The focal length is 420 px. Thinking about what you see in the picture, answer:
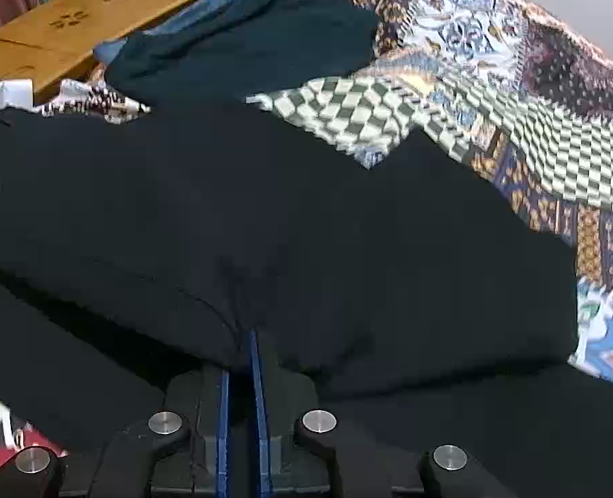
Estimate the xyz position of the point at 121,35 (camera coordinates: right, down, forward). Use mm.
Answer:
(-292, -356, 580)

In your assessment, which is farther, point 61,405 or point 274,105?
point 274,105

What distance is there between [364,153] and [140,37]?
0.340 m

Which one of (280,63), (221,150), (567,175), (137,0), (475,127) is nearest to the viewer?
(221,150)

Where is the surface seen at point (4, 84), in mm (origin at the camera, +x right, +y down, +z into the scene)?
(-400, -226, 429)

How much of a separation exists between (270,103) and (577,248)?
11.77 inches

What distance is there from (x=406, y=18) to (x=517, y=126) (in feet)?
1.019

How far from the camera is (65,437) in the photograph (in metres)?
0.101

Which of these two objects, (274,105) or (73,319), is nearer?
(73,319)

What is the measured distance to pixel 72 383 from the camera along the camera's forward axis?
0.115 metres

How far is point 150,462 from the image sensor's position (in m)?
0.066

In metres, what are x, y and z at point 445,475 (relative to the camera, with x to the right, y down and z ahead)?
(0.027, 0.041, 0.067)

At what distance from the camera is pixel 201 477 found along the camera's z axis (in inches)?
2.59

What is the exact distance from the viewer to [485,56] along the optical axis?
0.564 metres

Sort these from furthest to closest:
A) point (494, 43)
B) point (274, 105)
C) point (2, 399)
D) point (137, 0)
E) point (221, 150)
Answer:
point (137, 0), point (494, 43), point (274, 105), point (221, 150), point (2, 399)

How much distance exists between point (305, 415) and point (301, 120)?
0.935 ft

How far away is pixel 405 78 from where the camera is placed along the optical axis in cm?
36.8

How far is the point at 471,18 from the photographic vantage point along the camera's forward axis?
0.592 metres

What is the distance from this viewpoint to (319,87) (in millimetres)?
363

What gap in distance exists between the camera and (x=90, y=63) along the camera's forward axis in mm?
548

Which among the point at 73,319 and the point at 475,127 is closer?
the point at 73,319

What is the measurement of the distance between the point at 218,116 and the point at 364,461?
0.236 metres

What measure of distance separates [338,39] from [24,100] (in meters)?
0.436
